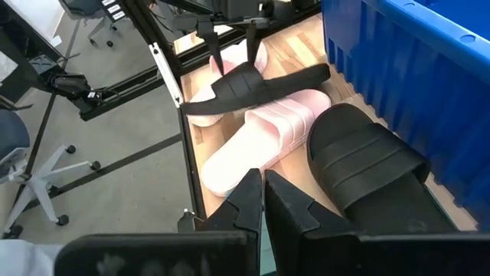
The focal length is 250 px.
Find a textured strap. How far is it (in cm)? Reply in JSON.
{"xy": [368, 158], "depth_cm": 27.3}
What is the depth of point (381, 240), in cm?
3.5
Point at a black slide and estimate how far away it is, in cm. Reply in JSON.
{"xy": [242, 89], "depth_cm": 39.0}
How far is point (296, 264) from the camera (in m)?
0.06
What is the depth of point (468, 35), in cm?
18.8
